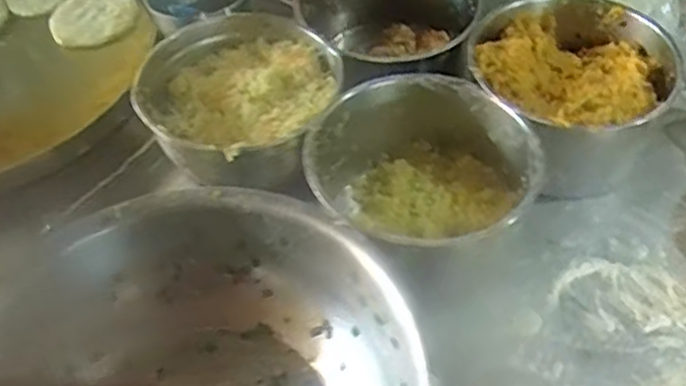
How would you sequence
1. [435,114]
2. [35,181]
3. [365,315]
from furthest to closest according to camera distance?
[35,181], [435,114], [365,315]

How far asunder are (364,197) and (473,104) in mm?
151

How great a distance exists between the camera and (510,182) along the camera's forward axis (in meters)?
0.70

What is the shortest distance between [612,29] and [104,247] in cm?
59.6

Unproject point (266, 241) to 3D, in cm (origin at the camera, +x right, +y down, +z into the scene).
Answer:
(-7.2, 4.5, 64.5)

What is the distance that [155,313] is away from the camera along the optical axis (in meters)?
0.65

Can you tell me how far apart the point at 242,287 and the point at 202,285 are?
0.04 meters

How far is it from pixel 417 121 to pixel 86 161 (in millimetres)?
375

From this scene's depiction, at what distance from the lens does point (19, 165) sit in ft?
2.73

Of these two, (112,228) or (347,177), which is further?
(347,177)

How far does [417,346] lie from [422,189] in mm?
241

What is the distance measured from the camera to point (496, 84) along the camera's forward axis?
71.5cm

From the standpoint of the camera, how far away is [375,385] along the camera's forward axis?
580mm

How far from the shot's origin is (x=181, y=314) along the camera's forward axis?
0.65m

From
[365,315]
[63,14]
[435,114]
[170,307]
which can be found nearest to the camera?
[365,315]

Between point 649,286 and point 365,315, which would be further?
point 649,286

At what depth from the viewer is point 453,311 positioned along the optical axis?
653 mm

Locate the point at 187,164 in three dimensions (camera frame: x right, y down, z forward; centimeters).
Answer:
(-16.1, -3.0, 71.5)

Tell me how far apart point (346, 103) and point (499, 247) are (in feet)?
0.68

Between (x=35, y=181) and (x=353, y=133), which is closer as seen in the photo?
(x=353, y=133)

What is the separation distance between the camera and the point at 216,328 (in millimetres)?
652

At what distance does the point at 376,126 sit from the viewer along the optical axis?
2.387 ft

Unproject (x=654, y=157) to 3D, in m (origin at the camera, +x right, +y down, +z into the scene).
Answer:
(0.345, -0.039, 0.761)
